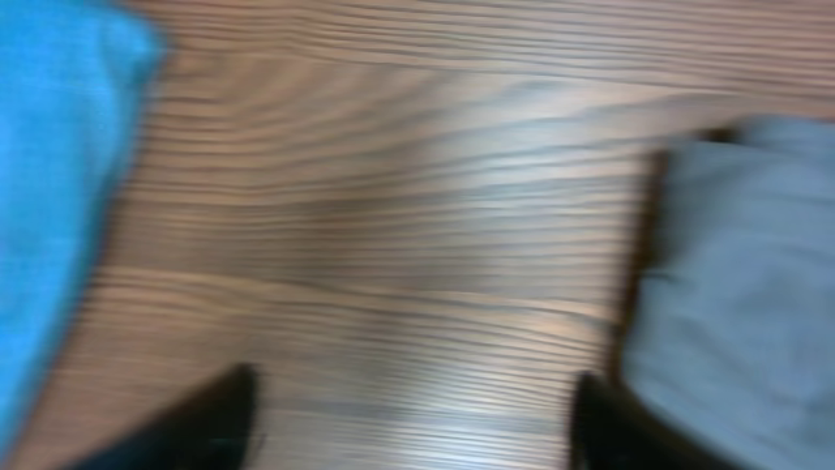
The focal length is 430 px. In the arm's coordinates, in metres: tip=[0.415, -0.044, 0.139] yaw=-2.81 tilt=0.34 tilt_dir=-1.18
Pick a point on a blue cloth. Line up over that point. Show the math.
Blue cloth: pixel (80, 50)
Where the gripper would land: (422, 267)
Error right in the image ≈ -0.165 m
Error up in the image ≈ 0.109 m
Image right, in the arm's axes = (cos(yaw), sin(yaw)) = (cos(-2.81), sin(-2.81)) = (-0.946, -0.326)
Image up, in the arm's axes = (-sin(yaw), cos(yaw)) = (0.326, -0.946)
Move = error right × image right + error up × image up = -0.165 × (-0.946, -0.326) + 0.109 × (0.326, -0.946) = (0.192, -0.049) m
New position = tip + move = (0.415, -0.044) + (0.192, -0.049) = (0.607, -0.093) m
Length of the move = √(0.192² + (-0.049)²) = 0.198 m
Already lined up (within 0.02 m)? 0.198 ≥ 0.02, so no
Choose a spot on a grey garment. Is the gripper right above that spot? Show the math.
Grey garment: pixel (728, 363)
Where the gripper would land: (422, 267)
Error right in the image ≈ 0.149 m
Error up in the image ≈ -0.038 m
Image right, in the arm's axes = (cos(yaw), sin(yaw)) = (cos(-2.81), sin(-2.81)) = (-0.946, -0.326)
Image up, in the arm's axes = (-sin(yaw), cos(yaw)) = (0.326, -0.946)
Move = error right × image right + error up × image up = 0.149 × (-0.946, -0.326) + (-0.038) × (0.326, -0.946) = (-0.153, -0.013) m
New position = tip + move = (0.415, -0.044) + (-0.153, -0.013) = (0.262, -0.057) m
Length of the move = √((-0.153)² + (-0.013)²) = 0.154 m
Lined up (within 0.02 m)? 0.154 ≥ 0.02, so no
